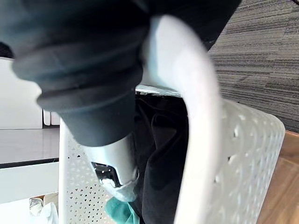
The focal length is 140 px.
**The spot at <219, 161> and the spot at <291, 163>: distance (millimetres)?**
106 mm.

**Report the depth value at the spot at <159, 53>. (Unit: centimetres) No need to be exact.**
6 cm.

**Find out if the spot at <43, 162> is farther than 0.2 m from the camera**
Yes.

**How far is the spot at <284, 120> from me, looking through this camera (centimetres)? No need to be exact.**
44 cm.

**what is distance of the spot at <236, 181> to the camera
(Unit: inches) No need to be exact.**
3 in.

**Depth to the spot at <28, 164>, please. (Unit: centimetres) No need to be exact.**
29 cm.

